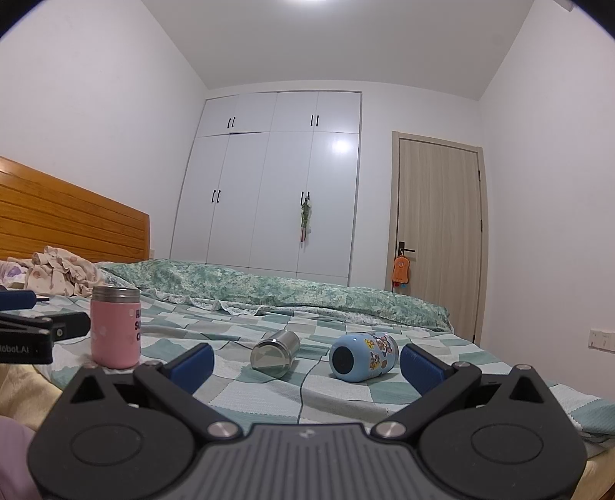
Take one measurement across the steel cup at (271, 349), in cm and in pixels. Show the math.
Real size ≈ 6.2 cm
Edges: (257, 342), (293, 360)
Size in the image = √((293 − 257)² + (360 − 342)²) = 40 px
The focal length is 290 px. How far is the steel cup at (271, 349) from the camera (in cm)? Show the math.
Depth = focal length × real size / size in the image = 290 × 6.2 / 40 = 45.0 cm
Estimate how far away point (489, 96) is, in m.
1.994
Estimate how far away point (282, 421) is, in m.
0.269
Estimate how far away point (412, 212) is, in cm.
231.8
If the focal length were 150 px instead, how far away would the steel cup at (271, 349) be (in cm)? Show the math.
Depth = focal length × real size / size in the image = 150 × 6.2 / 40 = 23.2 cm
